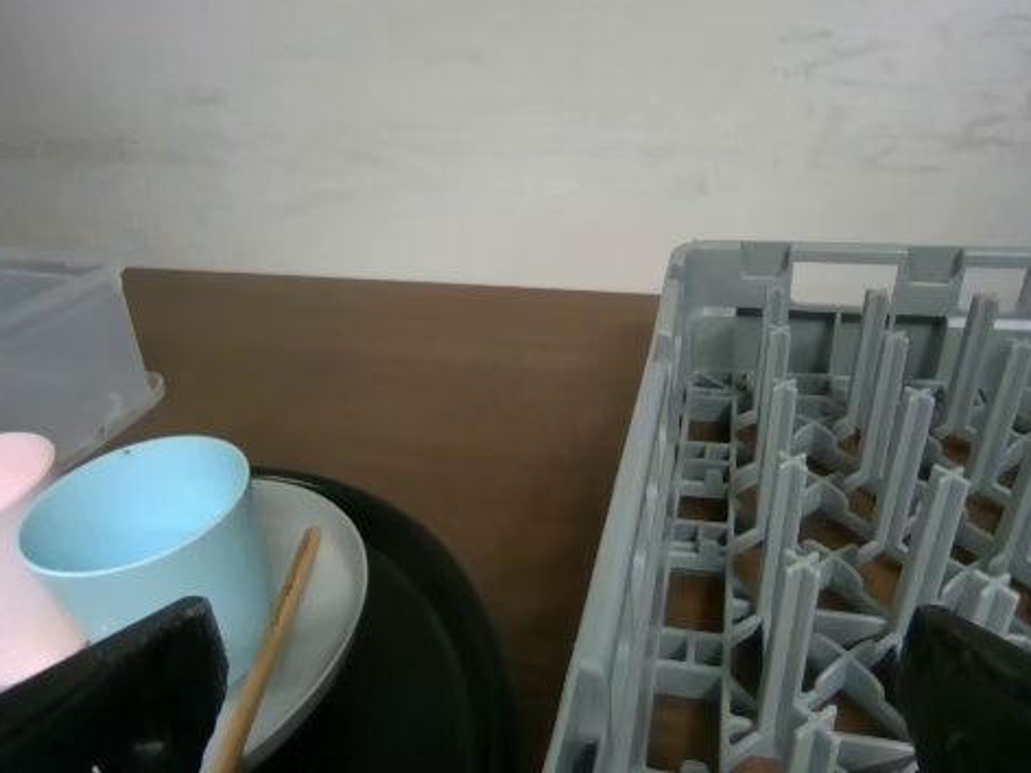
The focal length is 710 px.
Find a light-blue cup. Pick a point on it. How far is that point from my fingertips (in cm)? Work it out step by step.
Where the fingertips would meet: pixel (555, 638), depth ≈ 9.5 cm
Light-blue cup: pixel (138, 531), depth ≈ 27.9 cm
Forward = object depth - fingertip depth = 27.9 - 9.5 = 18.4 cm
Right of the fingertips ≈ -16.6 cm
Down from the fingertips ≈ 2.6 cm
Straight-line distance = √(forward² + right² + down²) = √(18.4² + (-16.6)² + 2.6²) = 24.9 cm
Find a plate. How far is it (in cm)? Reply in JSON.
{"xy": [293, 509], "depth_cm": 36.1}
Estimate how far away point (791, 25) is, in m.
0.503
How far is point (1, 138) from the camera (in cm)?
73.1
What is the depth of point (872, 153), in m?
0.529
